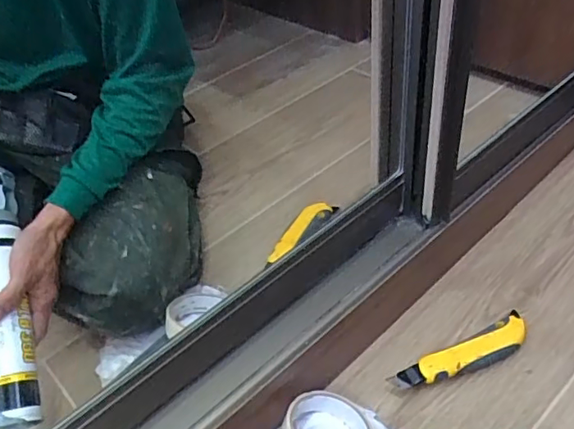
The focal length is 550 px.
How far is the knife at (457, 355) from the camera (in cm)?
60.0
